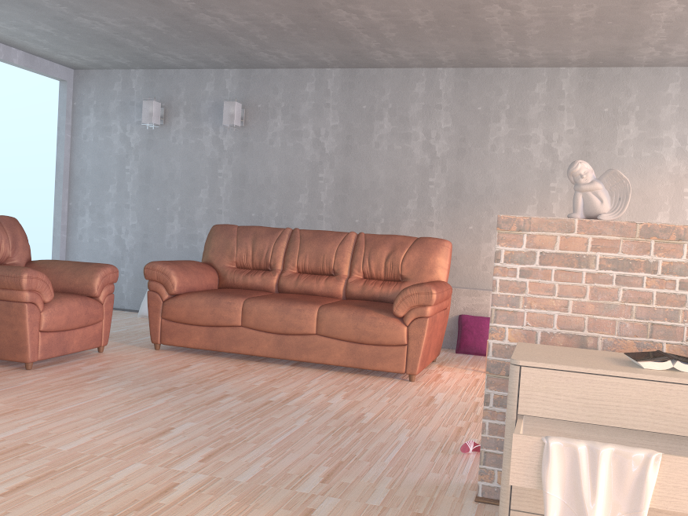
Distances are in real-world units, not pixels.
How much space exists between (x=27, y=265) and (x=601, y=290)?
4.10 metres

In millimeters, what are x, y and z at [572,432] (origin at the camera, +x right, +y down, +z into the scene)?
(706, 540, 2139)

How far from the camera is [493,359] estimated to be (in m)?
2.52

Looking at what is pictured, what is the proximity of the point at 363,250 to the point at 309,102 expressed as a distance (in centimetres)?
190

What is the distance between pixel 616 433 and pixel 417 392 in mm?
2233

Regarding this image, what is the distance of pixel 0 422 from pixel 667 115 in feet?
17.2

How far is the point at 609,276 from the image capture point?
7.86ft

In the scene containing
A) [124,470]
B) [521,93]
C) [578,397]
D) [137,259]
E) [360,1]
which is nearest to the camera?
[578,397]

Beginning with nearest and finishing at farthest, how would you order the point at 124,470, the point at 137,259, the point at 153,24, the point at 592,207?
the point at 592,207 < the point at 124,470 < the point at 153,24 < the point at 137,259

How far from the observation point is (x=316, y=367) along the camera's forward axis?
16.0ft

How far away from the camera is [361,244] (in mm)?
5446

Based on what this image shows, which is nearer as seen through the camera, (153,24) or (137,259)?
(153,24)

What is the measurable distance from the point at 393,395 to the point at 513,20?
104 inches

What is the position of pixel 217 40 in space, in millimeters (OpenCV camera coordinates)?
(-1042, -1799, 5799)

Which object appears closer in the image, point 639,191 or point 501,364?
point 501,364

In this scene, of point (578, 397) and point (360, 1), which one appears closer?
point (578, 397)

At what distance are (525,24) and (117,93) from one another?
14.1 ft

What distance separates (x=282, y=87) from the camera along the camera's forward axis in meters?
6.67

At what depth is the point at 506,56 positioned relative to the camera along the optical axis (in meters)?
5.69

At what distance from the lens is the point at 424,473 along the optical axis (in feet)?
9.25

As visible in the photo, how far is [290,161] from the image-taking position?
6652 millimetres

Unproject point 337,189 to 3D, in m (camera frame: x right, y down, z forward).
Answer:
(-0.06, -0.64, 6.52)

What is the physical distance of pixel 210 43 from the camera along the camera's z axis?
5.92 metres
